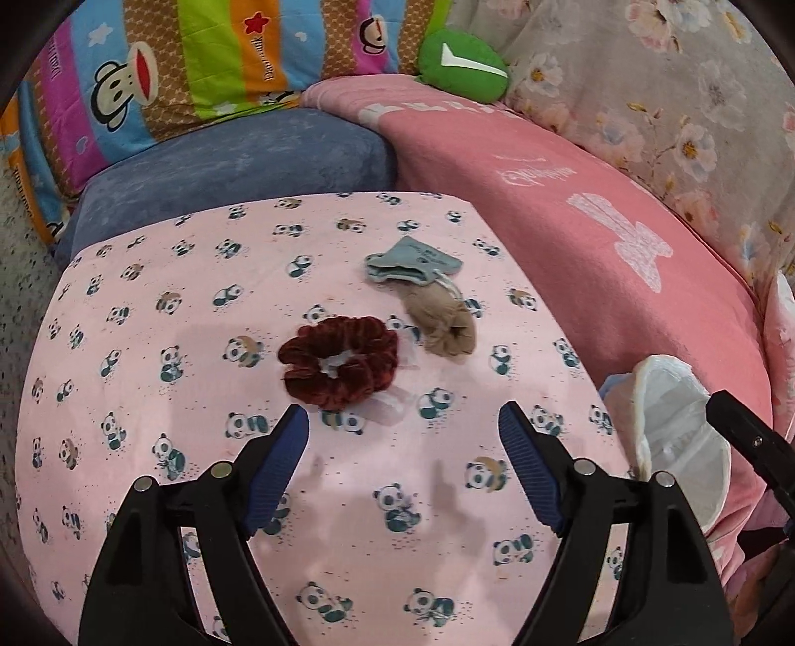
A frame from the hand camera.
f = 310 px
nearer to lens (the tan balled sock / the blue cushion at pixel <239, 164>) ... the tan balled sock
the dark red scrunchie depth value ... 21 cm
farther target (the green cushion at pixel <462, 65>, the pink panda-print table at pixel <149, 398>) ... the green cushion
